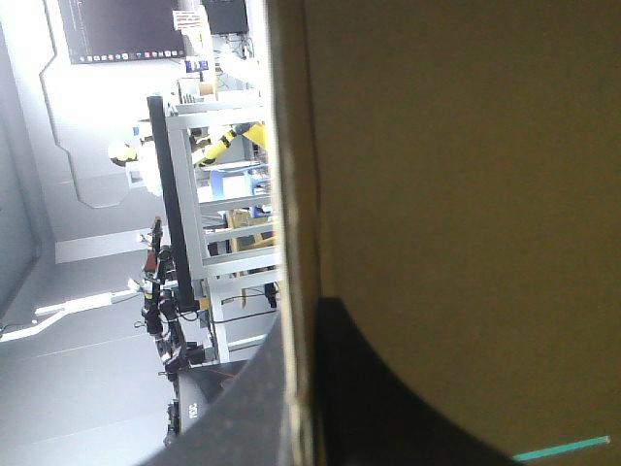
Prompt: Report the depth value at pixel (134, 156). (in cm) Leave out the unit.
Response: 275.6

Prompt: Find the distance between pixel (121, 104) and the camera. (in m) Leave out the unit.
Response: 4.821

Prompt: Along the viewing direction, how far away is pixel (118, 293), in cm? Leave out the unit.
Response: 212.3

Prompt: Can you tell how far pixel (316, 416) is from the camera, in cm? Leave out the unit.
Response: 9.7

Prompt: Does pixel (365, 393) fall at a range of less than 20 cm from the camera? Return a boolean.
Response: True

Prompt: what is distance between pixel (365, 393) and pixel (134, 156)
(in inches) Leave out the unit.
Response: 113.3

